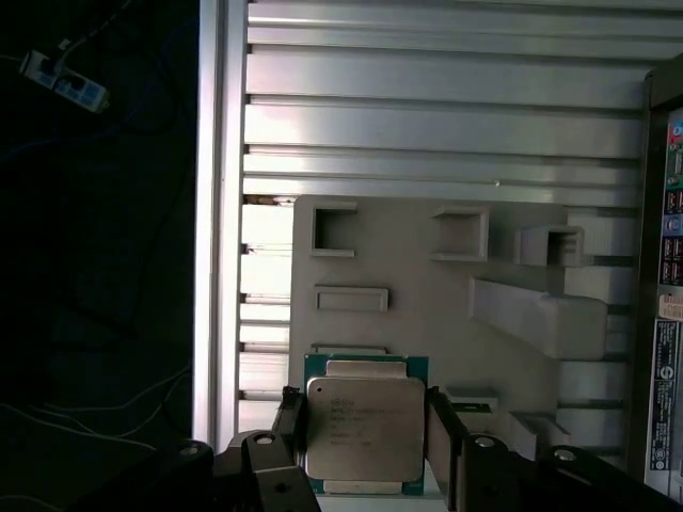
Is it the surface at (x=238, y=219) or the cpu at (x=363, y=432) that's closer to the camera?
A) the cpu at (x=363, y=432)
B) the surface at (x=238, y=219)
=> A
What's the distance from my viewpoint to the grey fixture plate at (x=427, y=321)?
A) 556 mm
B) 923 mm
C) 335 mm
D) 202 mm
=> C
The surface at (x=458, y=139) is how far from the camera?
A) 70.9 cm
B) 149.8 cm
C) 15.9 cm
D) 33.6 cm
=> D
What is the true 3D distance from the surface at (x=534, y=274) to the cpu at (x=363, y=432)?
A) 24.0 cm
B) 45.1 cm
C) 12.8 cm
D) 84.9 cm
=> A
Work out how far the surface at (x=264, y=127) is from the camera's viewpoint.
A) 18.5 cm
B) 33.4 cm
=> B
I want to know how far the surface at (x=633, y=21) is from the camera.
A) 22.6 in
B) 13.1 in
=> B
